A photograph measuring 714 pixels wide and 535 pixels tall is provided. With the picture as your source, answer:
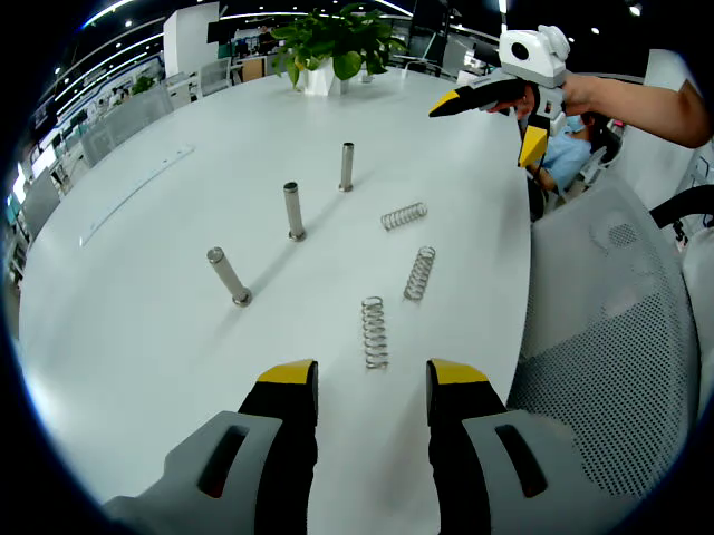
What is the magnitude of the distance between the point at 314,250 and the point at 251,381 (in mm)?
122

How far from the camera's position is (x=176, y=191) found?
0.793 feet

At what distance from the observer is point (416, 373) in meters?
0.151

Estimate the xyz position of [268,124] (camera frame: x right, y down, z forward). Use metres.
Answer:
(-0.198, -0.272, 0.383)

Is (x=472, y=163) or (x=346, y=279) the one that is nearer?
(x=346, y=279)

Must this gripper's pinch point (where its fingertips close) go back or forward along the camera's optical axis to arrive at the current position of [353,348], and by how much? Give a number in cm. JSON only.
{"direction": "forward", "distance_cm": 4.3}

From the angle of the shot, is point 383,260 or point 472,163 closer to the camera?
point 383,260

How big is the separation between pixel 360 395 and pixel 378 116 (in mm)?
507

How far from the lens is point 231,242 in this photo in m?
0.201

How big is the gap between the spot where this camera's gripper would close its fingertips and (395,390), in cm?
4.2

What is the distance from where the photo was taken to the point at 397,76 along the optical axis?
3.106 ft

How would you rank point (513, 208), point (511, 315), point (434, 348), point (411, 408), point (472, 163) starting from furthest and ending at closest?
point (472, 163), point (513, 208), point (511, 315), point (434, 348), point (411, 408)

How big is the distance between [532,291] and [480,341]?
0.424 feet

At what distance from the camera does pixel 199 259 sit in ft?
0.605

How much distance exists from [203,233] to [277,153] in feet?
0.564

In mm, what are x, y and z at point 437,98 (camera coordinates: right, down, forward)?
(253, -593, 689)

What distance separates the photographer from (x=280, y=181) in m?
0.265

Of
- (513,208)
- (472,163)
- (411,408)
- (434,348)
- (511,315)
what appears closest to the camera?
(411,408)

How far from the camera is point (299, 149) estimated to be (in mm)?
317

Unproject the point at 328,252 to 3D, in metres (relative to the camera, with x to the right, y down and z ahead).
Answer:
(-0.035, -0.008, 0.206)

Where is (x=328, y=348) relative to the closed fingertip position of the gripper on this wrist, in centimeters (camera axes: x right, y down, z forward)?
(-3.1, 0.2, 4.0)

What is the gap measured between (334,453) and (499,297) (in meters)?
0.189

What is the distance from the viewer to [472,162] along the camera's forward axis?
0.362 m

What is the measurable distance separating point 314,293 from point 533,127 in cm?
24.4

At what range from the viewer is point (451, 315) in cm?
18.1

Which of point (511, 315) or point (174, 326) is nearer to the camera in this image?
point (174, 326)

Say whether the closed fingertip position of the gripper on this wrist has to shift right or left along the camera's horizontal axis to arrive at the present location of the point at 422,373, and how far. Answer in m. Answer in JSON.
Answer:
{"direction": "right", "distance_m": 0.035}
